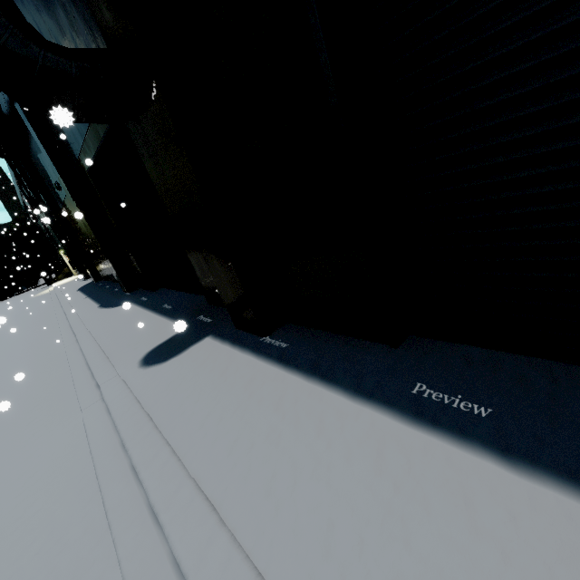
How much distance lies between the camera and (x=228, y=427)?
316 cm

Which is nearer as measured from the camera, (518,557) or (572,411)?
(518,557)

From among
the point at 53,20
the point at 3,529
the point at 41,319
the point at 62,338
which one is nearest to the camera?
the point at 3,529

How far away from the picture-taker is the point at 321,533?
6.45ft

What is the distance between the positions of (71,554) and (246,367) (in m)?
2.43

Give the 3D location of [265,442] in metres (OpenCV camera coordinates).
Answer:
(-0.24, 1.48, 2.81)

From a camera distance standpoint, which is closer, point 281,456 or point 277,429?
point 281,456

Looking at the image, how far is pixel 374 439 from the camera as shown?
8.10 feet

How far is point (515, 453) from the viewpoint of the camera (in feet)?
6.63

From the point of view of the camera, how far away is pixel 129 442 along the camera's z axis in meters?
3.42

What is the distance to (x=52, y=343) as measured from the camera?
989cm

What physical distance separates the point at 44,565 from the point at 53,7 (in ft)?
29.1

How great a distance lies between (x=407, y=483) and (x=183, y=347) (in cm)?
441

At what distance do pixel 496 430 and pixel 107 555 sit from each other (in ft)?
11.3

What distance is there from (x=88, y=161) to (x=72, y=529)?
4311mm

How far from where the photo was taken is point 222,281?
486 centimetres

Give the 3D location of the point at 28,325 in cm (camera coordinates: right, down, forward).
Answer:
(-1319, 181, 1462)

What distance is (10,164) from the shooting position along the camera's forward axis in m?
21.9

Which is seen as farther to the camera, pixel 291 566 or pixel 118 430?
pixel 118 430

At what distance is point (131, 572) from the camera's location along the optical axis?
2314 mm

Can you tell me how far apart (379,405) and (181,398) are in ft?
8.58

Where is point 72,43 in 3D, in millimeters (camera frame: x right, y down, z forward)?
(-4309, -4903, 5758)

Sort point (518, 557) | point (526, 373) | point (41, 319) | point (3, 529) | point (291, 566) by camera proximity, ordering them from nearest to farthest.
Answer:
point (518, 557) → point (291, 566) → point (526, 373) → point (3, 529) → point (41, 319)
